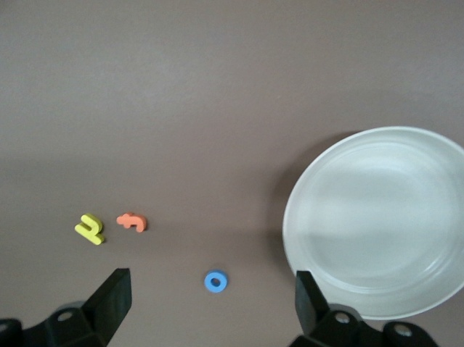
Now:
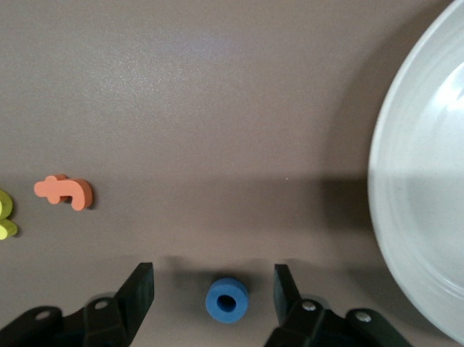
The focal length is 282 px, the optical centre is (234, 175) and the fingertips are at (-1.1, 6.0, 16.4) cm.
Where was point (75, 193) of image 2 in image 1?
[138, 223]
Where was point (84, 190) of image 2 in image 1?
[143, 223]
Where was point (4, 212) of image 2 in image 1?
[98, 230]
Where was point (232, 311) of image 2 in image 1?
[218, 286]
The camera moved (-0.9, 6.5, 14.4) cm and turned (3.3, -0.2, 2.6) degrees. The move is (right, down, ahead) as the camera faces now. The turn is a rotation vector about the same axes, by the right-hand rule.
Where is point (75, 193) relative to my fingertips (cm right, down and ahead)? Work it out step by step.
Match in image 1: (138, 223)
Lens distortion: small
With the camera's turn undone = (138, 223) rotated by (-3.3, 0.2, -2.6) degrees = (141, 244)
Disparity in x = 141 - 75 = 66 px
Pixels from centre = 141 - 234 = -93 px
Depth = (focal length * move right - pixels from centre * move ahead) / disparity = (282 * (-0.9) - (-93) * 14.4) / 66 = (-253.8 - (-1339.2)) / 66 = 1085.4 / 66 = 16.4 cm
Right of the camera = (x - centre x) * depth / focal length = (75 - 234) * 16.4 / 282 = -9.2 cm
Down from the camera = (y - centre y) * depth / focal length = (193 - 175) * 16.4 / 282 = 1.0 cm
Offset = (right, down, depth) - fingertips = (-9.2, 1.0, 16.4) - (-1.1, 6.0, 16.4) = (-8.1, -5.0, 0.0) cm
Would closing now pinch that exact spot? no
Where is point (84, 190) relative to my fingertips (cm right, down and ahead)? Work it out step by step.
Match in image 1: (143, 223)
Lens distortion: small
With the camera's turn undone = (143, 223) rotated by (-3.3, 0.2, -2.6) degrees = (146, 244)
Disparity in x = 146 - 84 = 62 px
Pixels from centre = 146 - 234 = -88 px
Depth = (focal length * move right - pixels from centre * move ahead) / disparity = (282 * (-0.9) - (-88) * 14.4) / 62 = (-253.8 - (-1267.2)) / 62 = 1013.4 / 62 = 16.3 cm
Right of the camera = (x - centre x) * depth / focal length = (84 - 234) * 16.3 / 282 = -8.7 cm
Down from the camera = (y - centre y) * depth / focal length = (190 - 175) * 16.3 / 282 = 0.9 cm
Offset = (right, down, depth) - fingertips = (-8.7, 0.9, 16.3) - (-1.1, 6.0, 16.4) = (-7.6, -5.1, -0.1) cm
Would closing now pinch that exact spot? no
